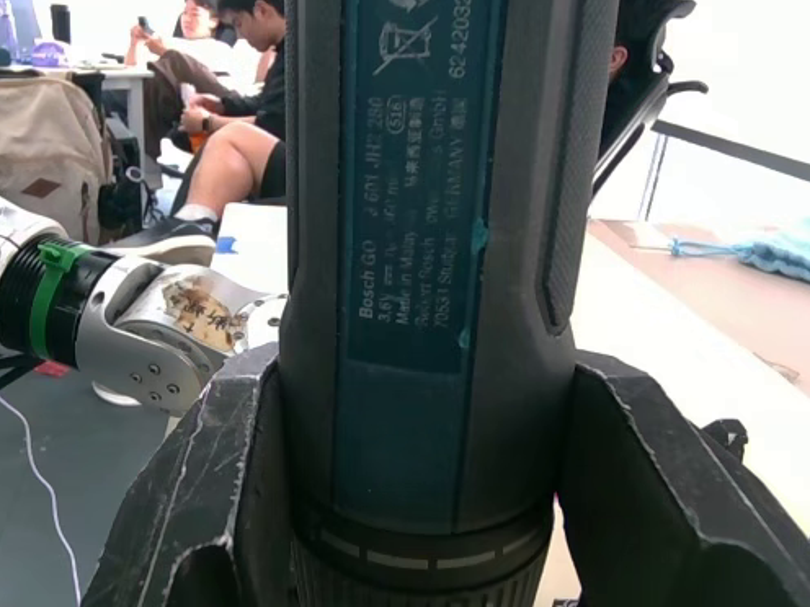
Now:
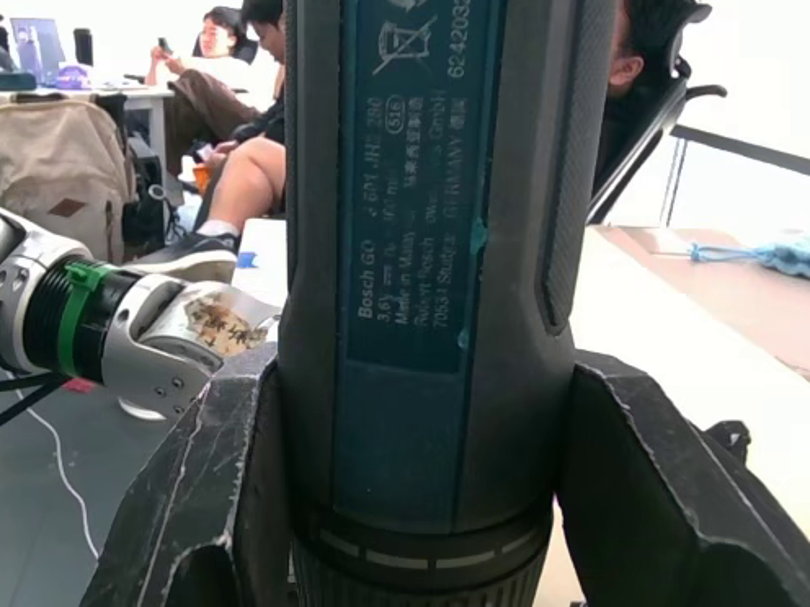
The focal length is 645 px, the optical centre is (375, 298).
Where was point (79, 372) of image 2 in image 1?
[51, 356]
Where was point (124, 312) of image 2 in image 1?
[100, 294]
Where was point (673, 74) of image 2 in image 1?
[655, 68]
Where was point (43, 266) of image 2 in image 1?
[15, 245]
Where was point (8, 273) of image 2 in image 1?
out of view
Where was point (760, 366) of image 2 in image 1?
[738, 361]
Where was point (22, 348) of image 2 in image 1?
out of view
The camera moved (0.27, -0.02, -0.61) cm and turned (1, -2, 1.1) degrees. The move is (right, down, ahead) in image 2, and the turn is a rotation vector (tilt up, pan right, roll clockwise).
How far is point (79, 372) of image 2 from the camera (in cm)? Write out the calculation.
In image 1: (51, 356)
Lens distortion: small
With the camera's turn undone = (51, 356) rotated by (-1, 2, -1.1) degrees = (79, 372)
Shift in x = 79 - 79 = 0 px, too small to triangulate
Depth ≈ 28.8 cm
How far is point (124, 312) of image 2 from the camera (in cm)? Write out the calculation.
In image 1: (100, 294)
Lens distortion: small
With the camera's turn undone = (100, 294) rotated by (-1, 2, -1.1) degrees = (126, 310)
Shift in x = 126 - 124 = 2 px, too small to triangulate
Depth ≈ 27.7 cm
